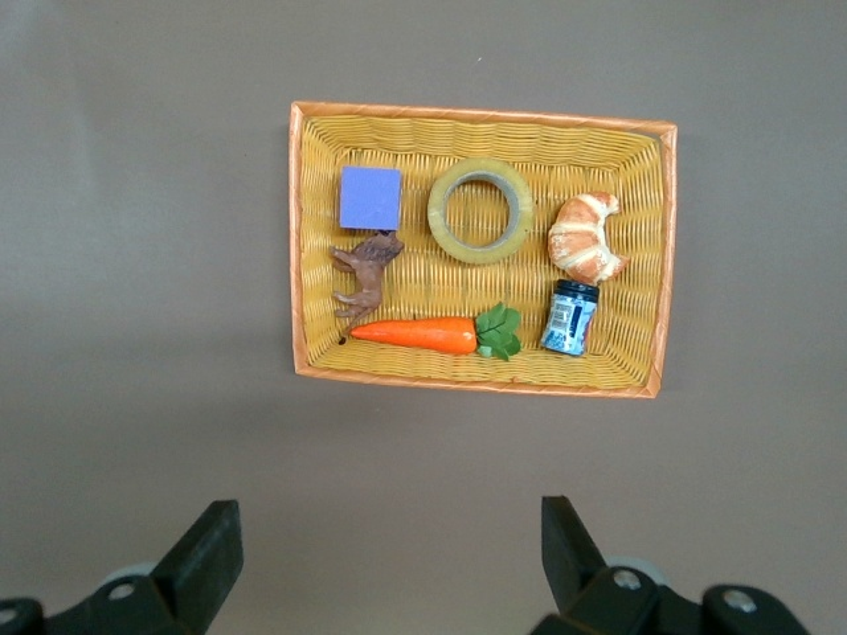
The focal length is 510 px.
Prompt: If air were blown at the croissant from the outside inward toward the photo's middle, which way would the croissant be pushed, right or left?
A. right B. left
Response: B

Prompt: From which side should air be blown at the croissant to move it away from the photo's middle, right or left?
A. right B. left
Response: B

